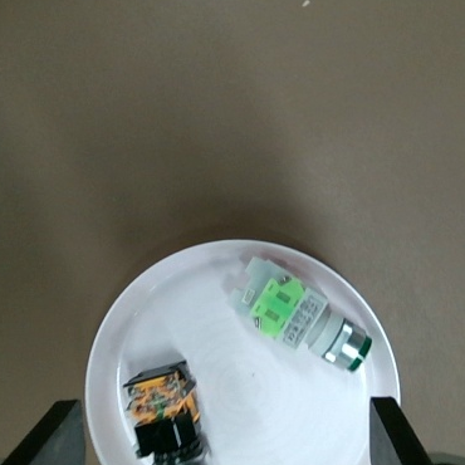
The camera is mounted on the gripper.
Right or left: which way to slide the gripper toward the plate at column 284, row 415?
right

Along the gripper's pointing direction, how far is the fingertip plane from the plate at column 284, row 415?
0.121 meters

